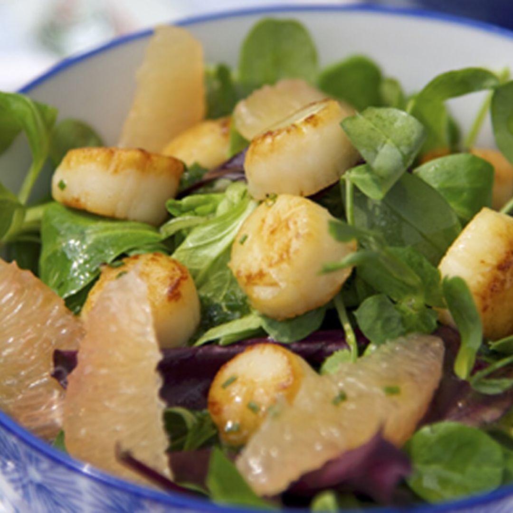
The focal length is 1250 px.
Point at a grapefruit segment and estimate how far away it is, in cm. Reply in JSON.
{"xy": [118, 384], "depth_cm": 32.1}
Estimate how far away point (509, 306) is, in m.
0.349
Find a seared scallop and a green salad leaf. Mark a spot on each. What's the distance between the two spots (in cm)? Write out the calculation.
Seared scallop: at (117, 183), depth ≈ 38.4 cm
Green salad leaf: at (84, 246), depth ≈ 38.9 cm
Offset in the image plane ≈ 2.2 cm
Depth offset = 38.9 - 38.4 = 0.5 cm
Straight-line distance = sqrt(offset in the image plane^2 + depth offset^2) = sqrt(2.2^2 + 0.5^2) = 2.3 cm
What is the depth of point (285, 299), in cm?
34.2
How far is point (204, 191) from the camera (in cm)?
40.2
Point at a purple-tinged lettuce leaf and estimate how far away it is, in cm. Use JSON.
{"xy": [209, 360], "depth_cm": 35.1}
